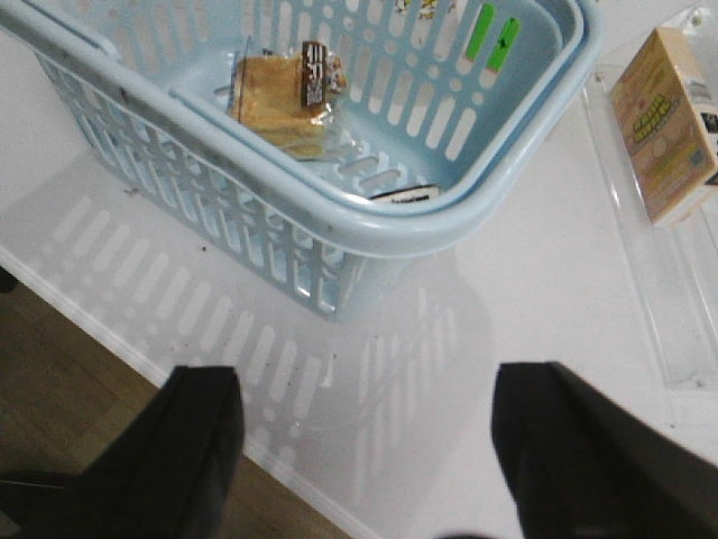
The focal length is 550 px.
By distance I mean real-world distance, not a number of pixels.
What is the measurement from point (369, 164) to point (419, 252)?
24.4 cm

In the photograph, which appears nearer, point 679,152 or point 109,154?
point 109,154

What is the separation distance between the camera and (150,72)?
1.457 ft

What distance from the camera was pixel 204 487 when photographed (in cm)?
8.5

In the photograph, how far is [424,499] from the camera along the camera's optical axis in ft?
1.14

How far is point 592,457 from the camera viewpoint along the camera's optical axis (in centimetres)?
8.5

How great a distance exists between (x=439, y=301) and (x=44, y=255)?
28.4 centimetres

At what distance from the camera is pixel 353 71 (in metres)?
0.44

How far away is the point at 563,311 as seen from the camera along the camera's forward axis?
1.394 ft

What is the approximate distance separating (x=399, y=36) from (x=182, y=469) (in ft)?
1.22

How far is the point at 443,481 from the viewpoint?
35.3 cm

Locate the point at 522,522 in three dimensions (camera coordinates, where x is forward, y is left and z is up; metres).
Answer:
(0.099, -0.030, -0.047)

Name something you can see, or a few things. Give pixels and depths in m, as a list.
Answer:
- yellow box [668, 125]: 0.452 m
- basket [370, 230]: 0.216 m

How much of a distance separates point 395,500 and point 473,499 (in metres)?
0.05

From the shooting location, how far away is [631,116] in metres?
0.50

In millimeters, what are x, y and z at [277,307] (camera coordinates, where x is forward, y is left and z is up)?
(394, 56, -36)

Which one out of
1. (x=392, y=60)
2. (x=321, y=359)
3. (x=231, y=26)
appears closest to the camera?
(x=321, y=359)

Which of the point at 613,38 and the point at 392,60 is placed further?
the point at 613,38
